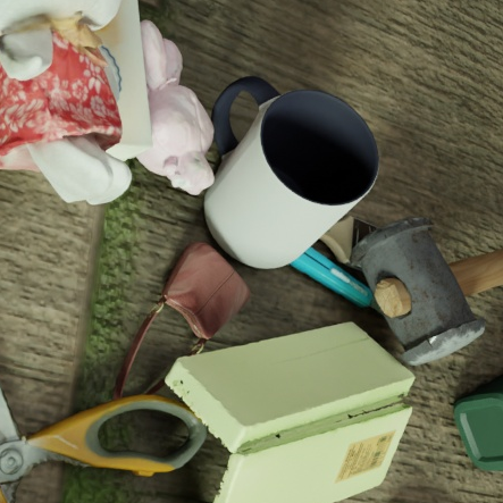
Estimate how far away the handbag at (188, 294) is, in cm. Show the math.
Edge pixels: (226, 259), (114, 399)
Physical span ~ 11.2 cm
Apparent span = sqrt((226 - 114)**2 + (399 - 259)**2) = 179 px
Focal length ~ 1040 px
Distance = focal length * physical span / apparent span = 1040 * 11.2 / 179 = 65.1 cm
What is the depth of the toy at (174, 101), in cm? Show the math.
Edge pixels: (145, 20), (197, 195)
Physical span ~ 11.5 cm
Apparent span = sqrt((197 - 145)**2 + (195 - 20)**2) = 183 px
Distance = focal length * physical span / apparent span = 1040 * 11.5 / 183 = 65.4 cm
